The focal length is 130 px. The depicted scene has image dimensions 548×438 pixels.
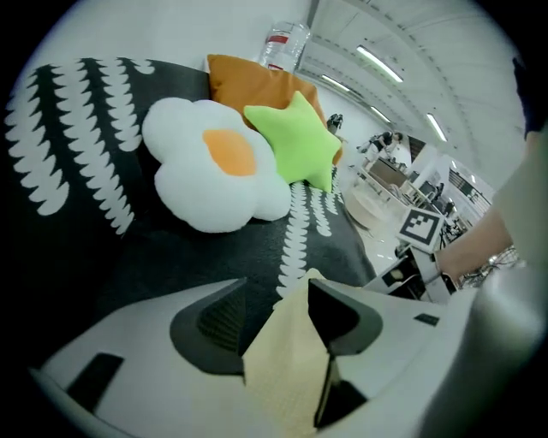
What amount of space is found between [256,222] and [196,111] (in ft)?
0.84

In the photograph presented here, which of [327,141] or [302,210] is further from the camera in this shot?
[327,141]

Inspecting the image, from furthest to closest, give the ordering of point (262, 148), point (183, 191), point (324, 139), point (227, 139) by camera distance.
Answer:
point (324, 139) > point (262, 148) > point (227, 139) > point (183, 191)

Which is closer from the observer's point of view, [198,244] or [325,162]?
[198,244]

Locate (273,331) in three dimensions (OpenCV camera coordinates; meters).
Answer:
(-0.003, 0.140, 0.129)

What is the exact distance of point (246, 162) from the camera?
0.25m

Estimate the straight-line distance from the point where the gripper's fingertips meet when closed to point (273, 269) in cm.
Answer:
9.2

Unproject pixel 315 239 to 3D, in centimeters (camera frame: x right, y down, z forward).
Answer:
(8.3, 4.6, 26.4)

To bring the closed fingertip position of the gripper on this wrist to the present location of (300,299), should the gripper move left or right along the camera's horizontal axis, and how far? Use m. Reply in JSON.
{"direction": "right", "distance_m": 0.026}

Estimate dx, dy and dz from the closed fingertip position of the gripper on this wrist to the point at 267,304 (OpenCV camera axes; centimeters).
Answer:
(-2.0, 6.5, 4.9)

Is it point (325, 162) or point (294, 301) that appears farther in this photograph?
point (325, 162)

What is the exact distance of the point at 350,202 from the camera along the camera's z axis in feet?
4.06

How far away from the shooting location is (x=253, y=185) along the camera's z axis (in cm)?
22.8

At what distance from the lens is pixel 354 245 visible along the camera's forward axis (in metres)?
0.30

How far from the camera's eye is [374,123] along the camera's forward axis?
12.231 feet

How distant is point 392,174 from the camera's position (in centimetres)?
230.3

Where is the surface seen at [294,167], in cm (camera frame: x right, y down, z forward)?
(5.4, -14.7, 35.3)

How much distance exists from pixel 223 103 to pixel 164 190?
306mm

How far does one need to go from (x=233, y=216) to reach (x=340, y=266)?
225mm

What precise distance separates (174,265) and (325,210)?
0.37 metres

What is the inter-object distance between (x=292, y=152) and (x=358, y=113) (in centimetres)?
614.2

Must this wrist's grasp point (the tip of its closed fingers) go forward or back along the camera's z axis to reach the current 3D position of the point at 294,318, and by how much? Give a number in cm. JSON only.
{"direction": "forward", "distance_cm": 3.3}

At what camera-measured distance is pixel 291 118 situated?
30.3cm

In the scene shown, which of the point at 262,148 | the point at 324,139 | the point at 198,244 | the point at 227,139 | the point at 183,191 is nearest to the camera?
the point at 183,191

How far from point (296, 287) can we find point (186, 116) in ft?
1.12

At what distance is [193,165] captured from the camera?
0.16 metres

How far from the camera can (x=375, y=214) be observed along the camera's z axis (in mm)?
1131
